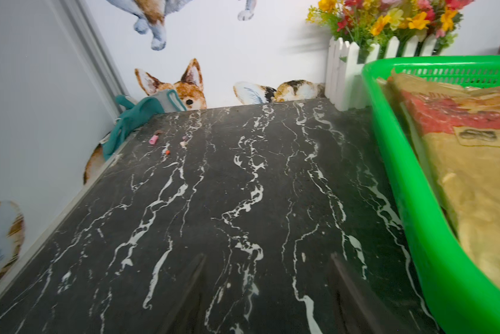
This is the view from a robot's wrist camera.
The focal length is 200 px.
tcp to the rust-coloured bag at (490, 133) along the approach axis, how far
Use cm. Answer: I'd say 9.5 centimeters.
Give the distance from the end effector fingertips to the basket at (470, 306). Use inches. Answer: 3.4 inches from the fingertips.
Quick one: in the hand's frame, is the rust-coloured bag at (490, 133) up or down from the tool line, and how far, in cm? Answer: It's 2.5 centimeters up in the gripper's frame.
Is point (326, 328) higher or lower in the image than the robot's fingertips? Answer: In the image, point (326, 328) appears lower than the robot's fingertips.
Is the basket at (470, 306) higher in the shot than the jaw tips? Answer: No.
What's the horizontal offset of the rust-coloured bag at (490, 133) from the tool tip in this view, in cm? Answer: About 18.8 centimeters right, I think.
